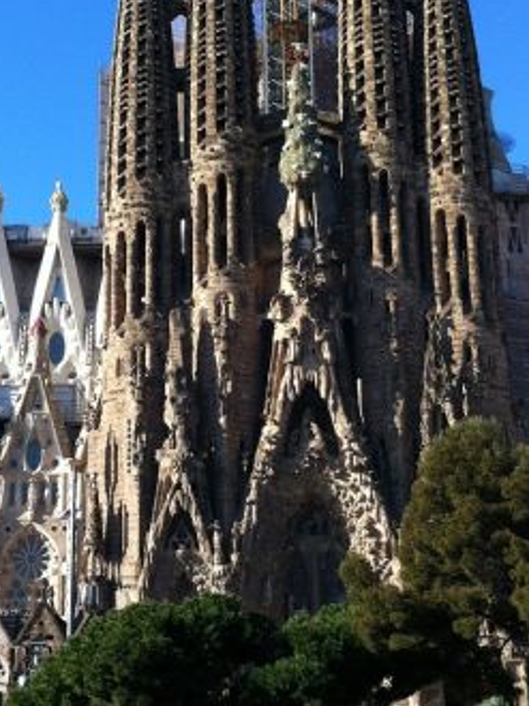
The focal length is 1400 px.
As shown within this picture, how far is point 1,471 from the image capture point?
66389mm

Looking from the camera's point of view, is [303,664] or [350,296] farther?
[350,296]

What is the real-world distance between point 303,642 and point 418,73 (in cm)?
3579

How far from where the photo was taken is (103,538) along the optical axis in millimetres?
58397

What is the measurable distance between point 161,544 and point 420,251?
17.4 meters

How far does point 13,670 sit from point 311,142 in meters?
25.7

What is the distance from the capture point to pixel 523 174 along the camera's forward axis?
78262mm

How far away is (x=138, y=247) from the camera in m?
62.4

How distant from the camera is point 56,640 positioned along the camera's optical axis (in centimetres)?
5445

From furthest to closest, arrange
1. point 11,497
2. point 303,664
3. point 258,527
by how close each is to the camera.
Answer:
point 11,497 → point 258,527 → point 303,664

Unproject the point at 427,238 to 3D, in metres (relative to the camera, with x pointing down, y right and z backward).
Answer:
(-5.07, 7.17, -62.07)

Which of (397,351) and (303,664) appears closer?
(303,664)

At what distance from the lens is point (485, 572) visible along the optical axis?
34.2 meters

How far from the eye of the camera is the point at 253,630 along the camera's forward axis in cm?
3903

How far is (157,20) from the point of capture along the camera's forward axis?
65.2 metres

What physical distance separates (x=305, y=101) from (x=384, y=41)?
4.53 m

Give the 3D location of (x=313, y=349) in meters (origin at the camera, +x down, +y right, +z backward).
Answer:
(-0.14, 2.03, -58.03)

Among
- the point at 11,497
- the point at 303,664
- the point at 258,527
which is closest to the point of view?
the point at 303,664

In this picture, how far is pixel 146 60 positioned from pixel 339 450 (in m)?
20.7

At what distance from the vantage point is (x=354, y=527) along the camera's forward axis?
5595 centimetres

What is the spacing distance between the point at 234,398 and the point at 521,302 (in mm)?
19584

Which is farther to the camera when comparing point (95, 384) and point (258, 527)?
point (95, 384)

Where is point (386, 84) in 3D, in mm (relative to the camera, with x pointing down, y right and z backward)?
(-11982, 5431, -62411)
